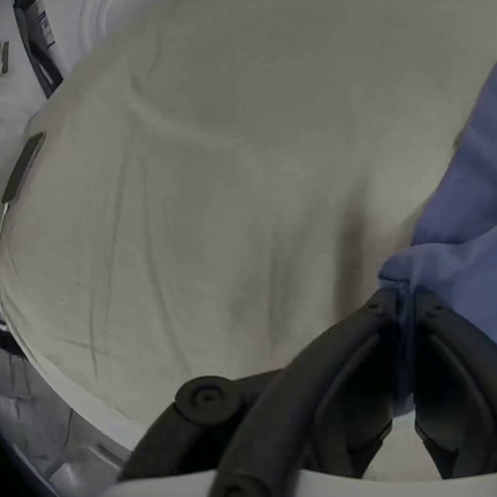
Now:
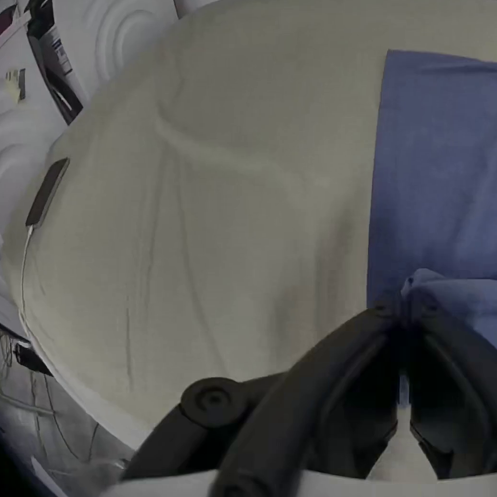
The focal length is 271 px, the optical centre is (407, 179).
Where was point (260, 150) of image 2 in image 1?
[230, 131]
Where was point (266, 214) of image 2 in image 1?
[232, 199]
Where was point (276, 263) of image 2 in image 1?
[239, 251]
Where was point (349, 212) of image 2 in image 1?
[316, 201]
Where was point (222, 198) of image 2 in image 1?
[188, 180]
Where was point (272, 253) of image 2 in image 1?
[235, 240]
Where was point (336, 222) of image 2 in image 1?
[302, 210]
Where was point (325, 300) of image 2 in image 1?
[287, 293]
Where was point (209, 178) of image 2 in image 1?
[177, 158]
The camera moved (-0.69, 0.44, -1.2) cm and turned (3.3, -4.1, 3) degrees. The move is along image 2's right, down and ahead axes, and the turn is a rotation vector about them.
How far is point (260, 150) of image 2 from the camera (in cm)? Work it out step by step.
Same point in image 1: (230, 131)
Lens distortion: too large to triangulate
Estimated depth ≈ 25.4 cm
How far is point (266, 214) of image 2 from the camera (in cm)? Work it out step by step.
Same point in image 1: (232, 199)
Lens distortion: too large to triangulate
Estimated depth ≈ 21.1 cm
